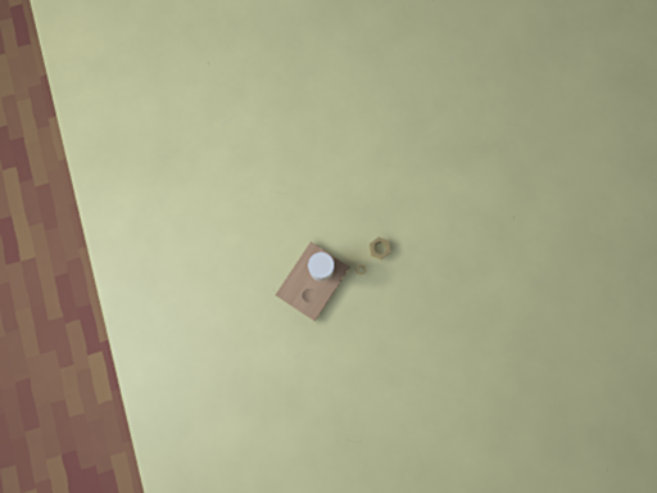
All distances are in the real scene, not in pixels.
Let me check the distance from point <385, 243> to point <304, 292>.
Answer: 9 cm
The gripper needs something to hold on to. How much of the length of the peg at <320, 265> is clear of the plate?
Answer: 4 cm
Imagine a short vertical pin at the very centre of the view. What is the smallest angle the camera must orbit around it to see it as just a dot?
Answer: 9°
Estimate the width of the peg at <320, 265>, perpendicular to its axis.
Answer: 2 cm
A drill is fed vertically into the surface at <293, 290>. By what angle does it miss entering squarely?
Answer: 0°
